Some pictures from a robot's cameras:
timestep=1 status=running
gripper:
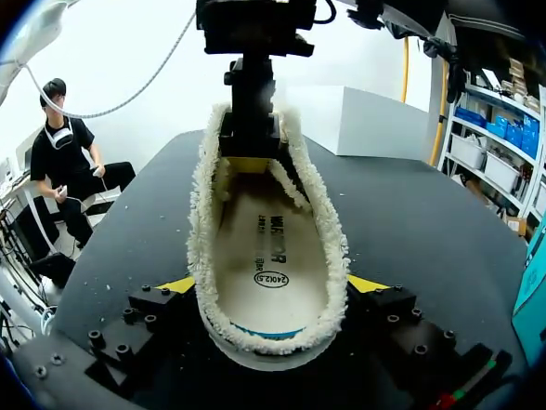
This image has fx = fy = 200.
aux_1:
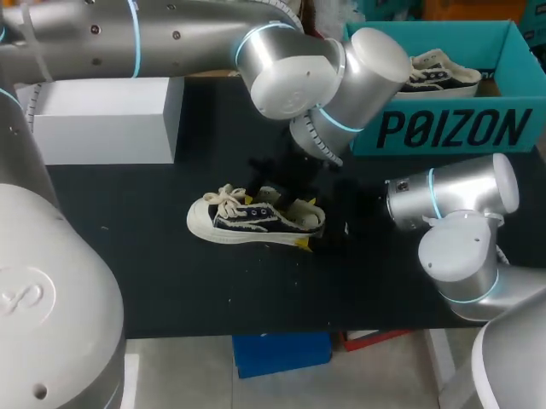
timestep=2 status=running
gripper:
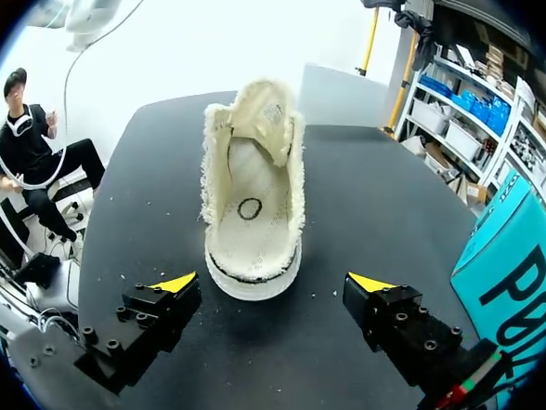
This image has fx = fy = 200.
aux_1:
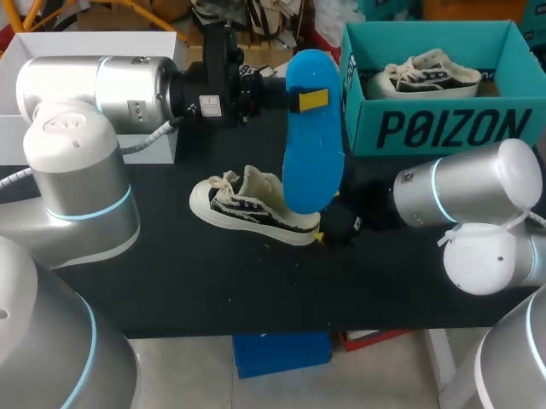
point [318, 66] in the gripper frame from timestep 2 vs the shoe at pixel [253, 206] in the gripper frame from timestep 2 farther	point [318, 66] in the gripper frame from timestep 2
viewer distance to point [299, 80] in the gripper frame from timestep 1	133.0 centimetres
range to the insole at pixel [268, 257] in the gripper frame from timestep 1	11.2 centimetres
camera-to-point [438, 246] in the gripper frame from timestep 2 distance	19.5 centimetres
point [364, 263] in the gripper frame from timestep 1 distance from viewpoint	13.7 centimetres
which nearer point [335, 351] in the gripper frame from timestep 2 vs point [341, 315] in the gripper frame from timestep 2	point [335, 351] in the gripper frame from timestep 2
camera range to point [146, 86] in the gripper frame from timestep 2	102.7 centimetres
